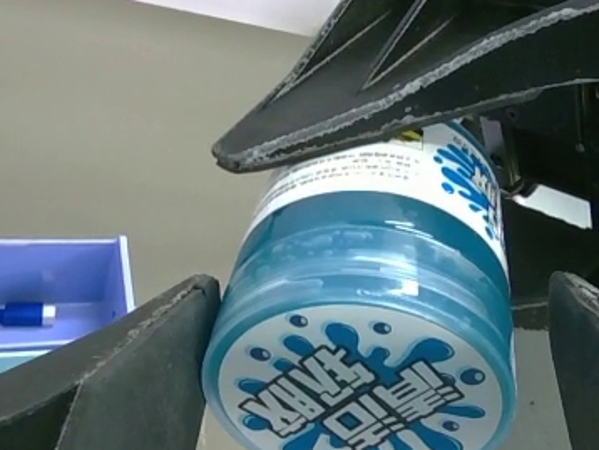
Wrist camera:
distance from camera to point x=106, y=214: 21.1 inches.
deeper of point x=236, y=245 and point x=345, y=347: Point x=236, y=245.
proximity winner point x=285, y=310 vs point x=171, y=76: Point x=285, y=310.
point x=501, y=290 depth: 5.1 inches.
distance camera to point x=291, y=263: 4.9 inches.
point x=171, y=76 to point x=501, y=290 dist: 22.8 inches.
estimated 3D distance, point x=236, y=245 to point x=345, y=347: 17.5 inches.
